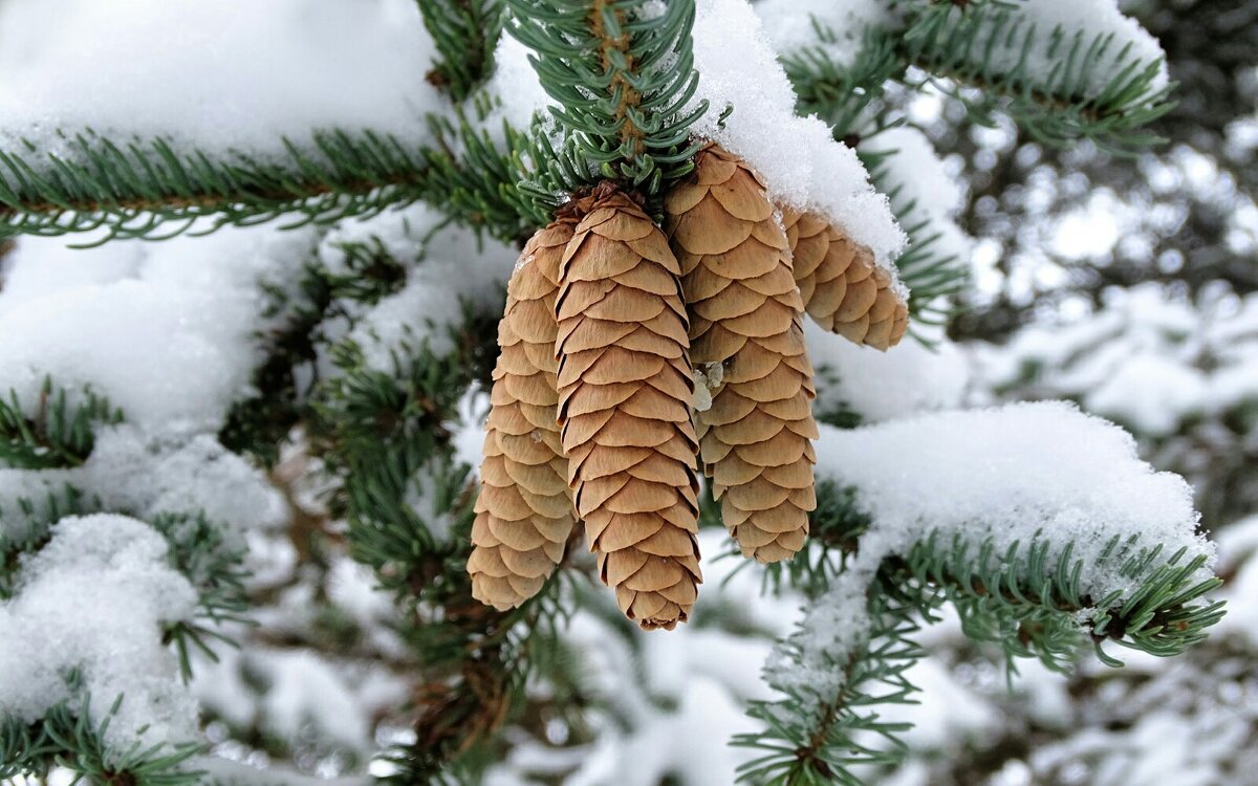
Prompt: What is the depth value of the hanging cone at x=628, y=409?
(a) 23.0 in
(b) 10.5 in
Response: b

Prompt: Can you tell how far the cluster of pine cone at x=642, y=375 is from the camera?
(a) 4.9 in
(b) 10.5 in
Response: b

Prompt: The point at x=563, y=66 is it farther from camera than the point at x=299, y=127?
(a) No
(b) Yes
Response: a

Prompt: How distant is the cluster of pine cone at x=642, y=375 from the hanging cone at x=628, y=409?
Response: 0.3 in

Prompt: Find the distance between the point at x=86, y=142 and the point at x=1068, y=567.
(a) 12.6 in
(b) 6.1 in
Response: a

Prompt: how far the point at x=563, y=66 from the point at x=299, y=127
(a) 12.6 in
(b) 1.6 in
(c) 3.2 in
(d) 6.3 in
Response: d

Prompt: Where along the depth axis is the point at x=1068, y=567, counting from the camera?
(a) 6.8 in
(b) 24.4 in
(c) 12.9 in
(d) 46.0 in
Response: c

